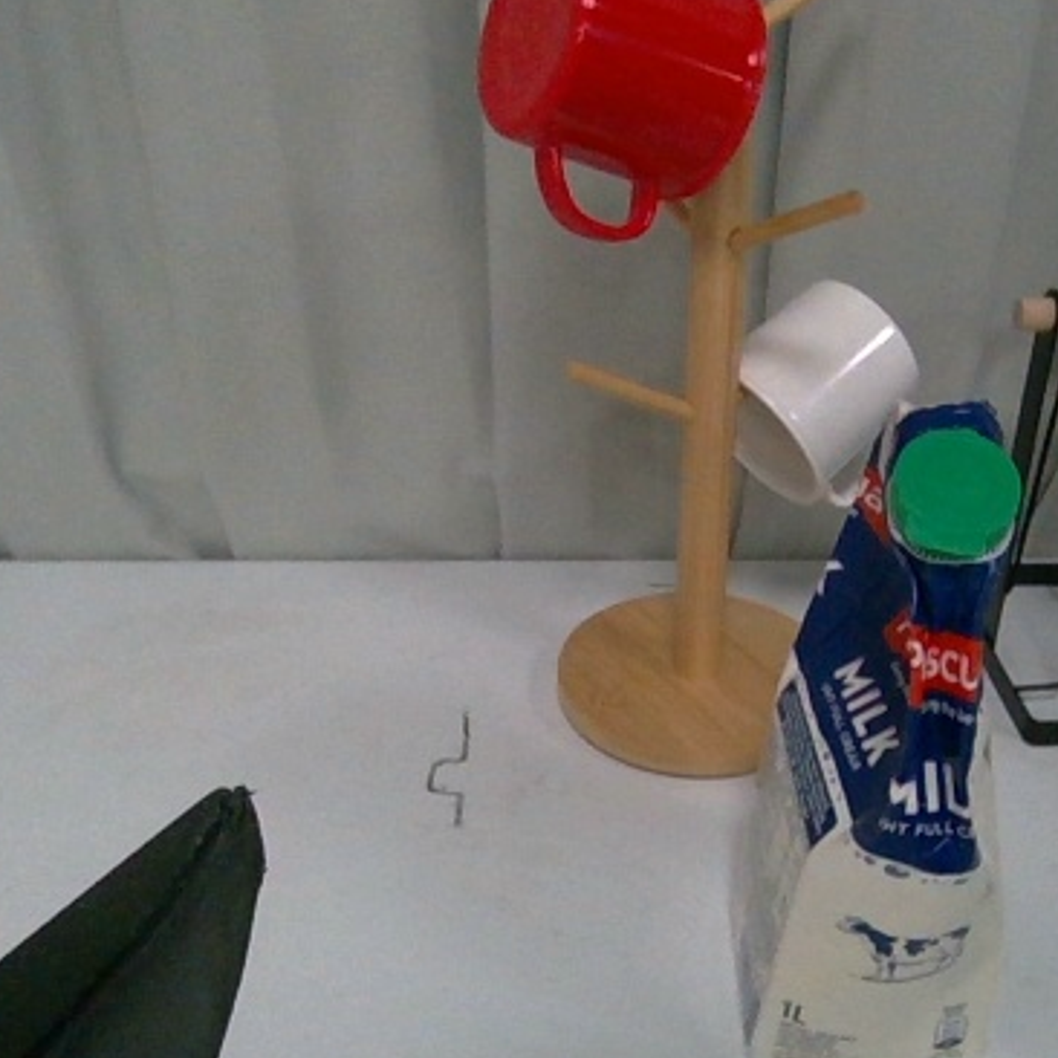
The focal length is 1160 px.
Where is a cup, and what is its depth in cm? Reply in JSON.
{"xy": [620, 62], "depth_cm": 34.0}
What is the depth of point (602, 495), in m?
0.590
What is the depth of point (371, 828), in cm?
45.5
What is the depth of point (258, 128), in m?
0.469
